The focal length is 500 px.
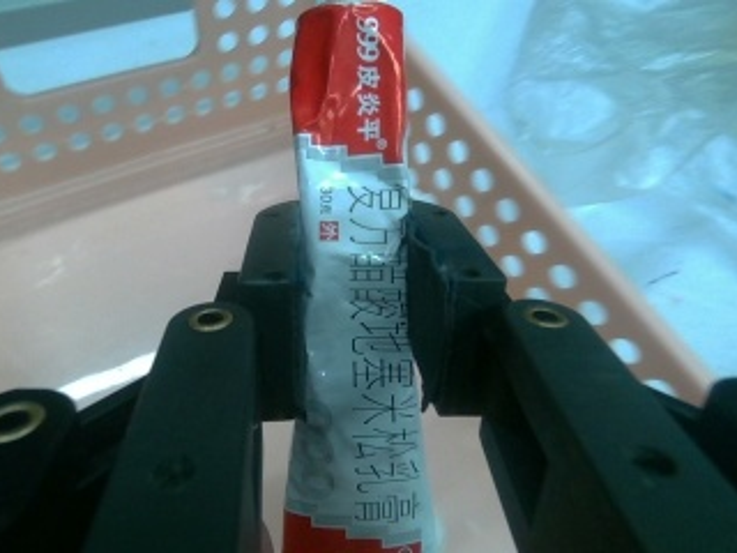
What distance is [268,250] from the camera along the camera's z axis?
0.306 feet

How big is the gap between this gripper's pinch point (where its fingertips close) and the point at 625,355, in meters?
0.106

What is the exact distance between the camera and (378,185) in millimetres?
98

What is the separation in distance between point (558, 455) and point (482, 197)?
0.141 metres

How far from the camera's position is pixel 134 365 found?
0.194 m

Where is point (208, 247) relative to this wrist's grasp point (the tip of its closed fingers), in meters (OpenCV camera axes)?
(-0.070, -0.009, 0.119)

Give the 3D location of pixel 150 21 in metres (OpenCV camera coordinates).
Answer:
(-0.095, -0.111, 0.209)

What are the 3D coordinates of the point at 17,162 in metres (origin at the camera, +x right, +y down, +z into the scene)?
(-0.153, -0.050, 0.204)

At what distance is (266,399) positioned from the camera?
0.088m

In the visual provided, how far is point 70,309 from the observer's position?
0.199 meters

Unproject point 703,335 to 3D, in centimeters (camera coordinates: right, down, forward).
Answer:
(16.7, 3.0, 26.4)

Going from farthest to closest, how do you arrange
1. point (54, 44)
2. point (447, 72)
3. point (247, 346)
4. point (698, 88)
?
point (698, 88)
point (447, 72)
point (54, 44)
point (247, 346)

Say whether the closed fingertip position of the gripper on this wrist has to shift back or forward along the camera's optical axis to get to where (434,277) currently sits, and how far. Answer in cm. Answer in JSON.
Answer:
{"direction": "back", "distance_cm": 2.0}

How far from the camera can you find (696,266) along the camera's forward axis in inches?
11.23

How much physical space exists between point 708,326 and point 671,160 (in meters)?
0.111

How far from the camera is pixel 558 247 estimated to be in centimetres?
17.1

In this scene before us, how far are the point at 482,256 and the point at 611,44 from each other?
1.144 ft

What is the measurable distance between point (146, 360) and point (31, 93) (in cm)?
11.7

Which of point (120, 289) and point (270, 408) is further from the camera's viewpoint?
point (120, 289)

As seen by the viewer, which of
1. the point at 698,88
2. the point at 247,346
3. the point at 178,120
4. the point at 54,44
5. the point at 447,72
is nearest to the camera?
the point at 247,346

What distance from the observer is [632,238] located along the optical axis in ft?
0.937

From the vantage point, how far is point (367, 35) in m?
0.093

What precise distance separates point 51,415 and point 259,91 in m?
0.220

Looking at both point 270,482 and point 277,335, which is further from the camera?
point 270,482

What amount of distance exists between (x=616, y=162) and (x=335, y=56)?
0.874 feet

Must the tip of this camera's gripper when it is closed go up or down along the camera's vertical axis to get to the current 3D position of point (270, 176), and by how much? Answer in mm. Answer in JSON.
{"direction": "up", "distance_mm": 47}

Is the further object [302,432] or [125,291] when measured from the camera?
[125,291]
